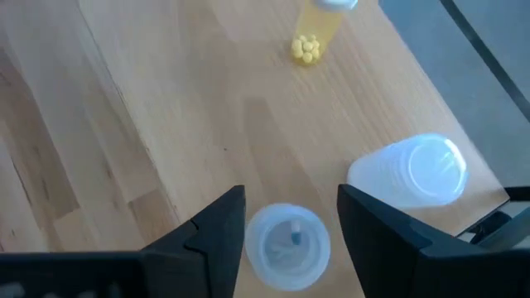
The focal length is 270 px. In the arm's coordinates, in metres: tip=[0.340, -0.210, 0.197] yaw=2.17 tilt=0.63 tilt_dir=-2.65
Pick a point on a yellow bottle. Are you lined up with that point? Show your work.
Yellow bottle: at (323, 12)
Where the gripper would land if it went straight down: (279, 203)
Gap right in the image: about 0.015 m
Gap up in the image: about 0.090 m
Image right, in the arm's axes = (cos(yaw), sin(yaw)) = (cos(2.17), sin(2.17)) = (-0.564, 0.826)
Image up, in the arm's axes = (-sin(yaw), cos(yaw)) = (-0.826, -0.564)
Move = gap right * image right + gap up * image up = 0.015 * (-0.564, 0.826) + 0.090 * (-0.826, -0.564) = (-0.083, -0.038) m
Target = tip + move = (0.340, -0.210) + (-0.083, -0.038) = (0.257, -0.248) m
Length of the move = sqrt((-0.083)^2 + (-0.038)^2) = 0.091 m
Lined up (within 0.02 m)? 0.091 >= 0.02, so no
